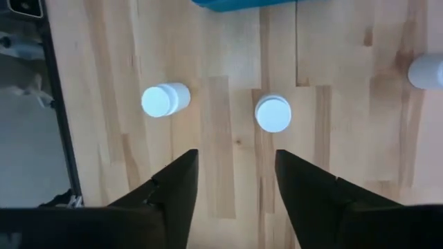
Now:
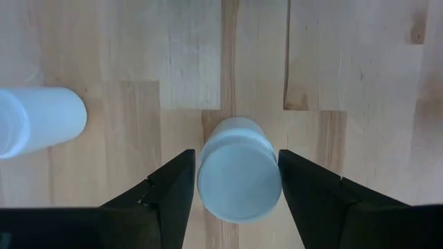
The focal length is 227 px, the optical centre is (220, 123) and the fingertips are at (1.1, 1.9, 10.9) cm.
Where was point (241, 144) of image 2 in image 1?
[274, 100]
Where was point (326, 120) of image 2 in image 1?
[320, 91]
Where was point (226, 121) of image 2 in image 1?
[265, 94]
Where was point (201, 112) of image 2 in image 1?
[251, 90]
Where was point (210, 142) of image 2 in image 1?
[259, 103]
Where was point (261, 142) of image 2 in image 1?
[283, 100]
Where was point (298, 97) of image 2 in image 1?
[304, 79]
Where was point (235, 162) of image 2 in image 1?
[273, 107]
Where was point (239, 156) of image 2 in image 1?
[275, 105]
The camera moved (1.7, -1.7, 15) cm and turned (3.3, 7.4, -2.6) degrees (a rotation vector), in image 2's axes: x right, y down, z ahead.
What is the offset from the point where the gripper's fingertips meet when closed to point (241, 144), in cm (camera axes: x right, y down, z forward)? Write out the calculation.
In image 1: (274, 100)
Lens distortion: small
With the camera's turn undone = (274, 100) rotated by (-3.3, -7.4, 2.6) degrees = (244, 115)
Disparity in y = 115 − 144 = -29 px
Pixels from centre = 115 − 123 = -8 px
Depth = (focal length × move down − pixels from centre × move ahead) / disparity = (227 × (-1.7) − (-8) × 15) / (-29) = (-385.9 − (-120)) / (-29) = -265.9 / (-29) = 9.2 cm
Right of the camera = (x − centre x) × depth / focal length = (241 − 220) × 9.2 / 227 = 0.9 cm
Down from the camera = (y − centre y) × depth / focal length = (144 − 123) × 9.2 / 227 = 0.9 cm
Offset = (right, down, depth) − fingertips = (0.9, 0.9, 9.2) − (1.1, 1.9, 10.9) = (-0.2, -1.0, -1.7) cm
Between the fingers? maybe
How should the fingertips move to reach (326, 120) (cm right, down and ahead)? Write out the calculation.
In image 1: (320, 91)
Lens distortion: small
With the camera's turn undone = (320, 91) rotated by (-3.3, -7.4, 2.6) degrees = (287, 109)
Disparity in x = 287 − 326 = -39 px
Pixels from centre = 287 − 220 = 67 px
Depth = (focal length × move right − pixels from centre × move ahead) / disparity = (227 × 1.7 − 67 × 15) / (-39) = (385.9 − 1005) / (-39) = -619.1 / (-39) = 15.9 cm
Right of the camera = (x − centre x) × depth / focal length = (326 − 220) × 15.9 / 227 = 7.4 cm
Down from the camera = (y − centre y) × depth / focal length = (120 − 123) × 15.9 / 227 = -0.2 cm
Offset = (right, down, depth) − fingertips = (7.4, -0.2, 15.9) − (1.1, 1.9, 10.9) = (6.3, -2.1, 5.0) cm
Between the fingers? no
